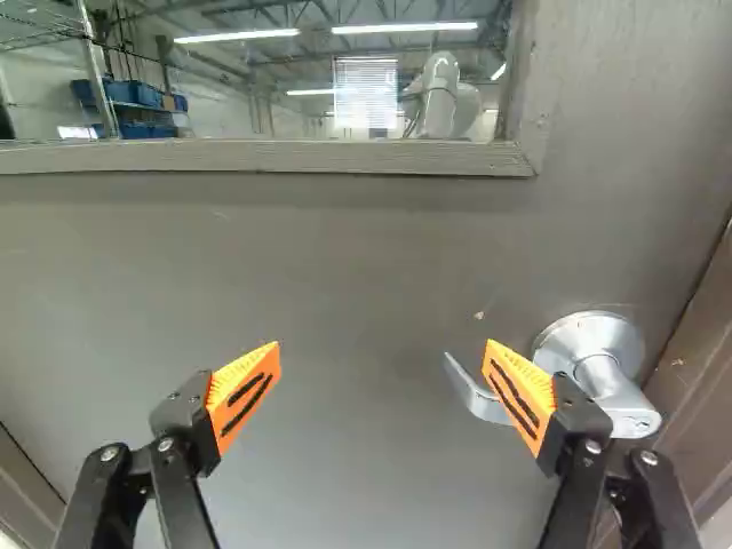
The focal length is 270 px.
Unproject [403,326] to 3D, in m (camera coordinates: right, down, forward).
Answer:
(0.024, 0.035, 0.234)

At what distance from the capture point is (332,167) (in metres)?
0.182

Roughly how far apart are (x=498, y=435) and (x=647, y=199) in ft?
0.769

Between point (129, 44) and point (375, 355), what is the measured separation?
0.999ft

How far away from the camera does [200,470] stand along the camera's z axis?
0.364 ft

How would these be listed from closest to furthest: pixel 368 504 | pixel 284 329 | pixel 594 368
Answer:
pixel 594 368 → pixel 284 329 → pixel 368 504

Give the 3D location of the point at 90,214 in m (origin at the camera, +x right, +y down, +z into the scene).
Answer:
(-0.252, -0.063, 0.235)

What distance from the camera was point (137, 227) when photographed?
23.2 cm

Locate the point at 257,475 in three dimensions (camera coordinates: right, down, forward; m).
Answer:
(-0.154, 0.249, 0.354)

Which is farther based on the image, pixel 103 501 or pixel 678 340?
pixel 678 340

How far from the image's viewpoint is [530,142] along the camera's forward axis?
16.3 centimetres

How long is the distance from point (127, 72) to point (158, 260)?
14.2 centimetres

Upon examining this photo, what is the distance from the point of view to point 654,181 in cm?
16.5

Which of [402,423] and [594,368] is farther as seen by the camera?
[402,423]

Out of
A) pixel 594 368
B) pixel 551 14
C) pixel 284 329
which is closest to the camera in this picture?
pixel 551 14

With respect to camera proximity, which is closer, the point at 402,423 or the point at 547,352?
the point at 547,352

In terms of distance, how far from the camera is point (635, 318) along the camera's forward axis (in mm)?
202

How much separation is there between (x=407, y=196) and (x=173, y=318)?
253 millimetres

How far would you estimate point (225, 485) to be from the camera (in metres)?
0.376

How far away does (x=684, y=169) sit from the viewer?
160mm

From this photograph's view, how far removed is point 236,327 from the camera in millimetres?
260

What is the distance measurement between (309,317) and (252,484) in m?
0.291

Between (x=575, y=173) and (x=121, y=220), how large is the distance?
353mm
